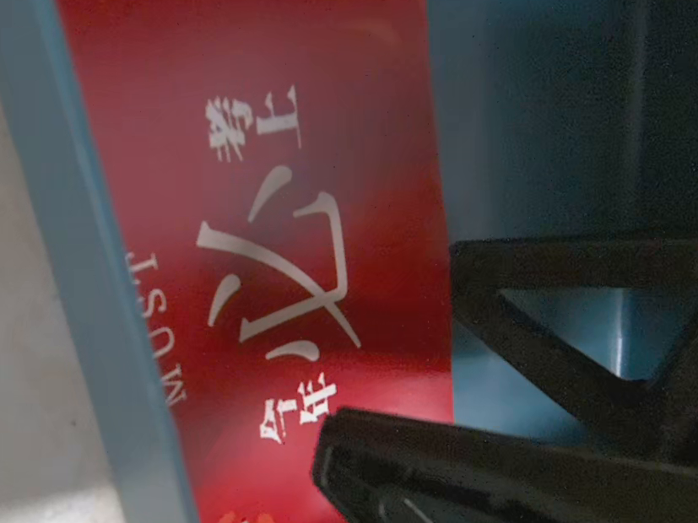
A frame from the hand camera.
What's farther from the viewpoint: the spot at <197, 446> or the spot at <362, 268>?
Out of the spot at <197, 446> and the spot at <362, 268>, the one further from the camera is the spot at <362, 268>.
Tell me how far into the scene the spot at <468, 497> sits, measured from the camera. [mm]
Relative to the camera, the spot at <468, 497> sits at a depth of 82 mm.
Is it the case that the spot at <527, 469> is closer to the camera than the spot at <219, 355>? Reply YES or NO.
YES.
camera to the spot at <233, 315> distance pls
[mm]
Relative to the camera, the spot at <233, 315> sits at a depth of 111 mm.
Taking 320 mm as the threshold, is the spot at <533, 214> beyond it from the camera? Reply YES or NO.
NO.
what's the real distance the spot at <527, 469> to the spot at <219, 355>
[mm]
The Euclidean distance from the spot at <527, 469> to the spot at <219, 355> measures 60 mm.
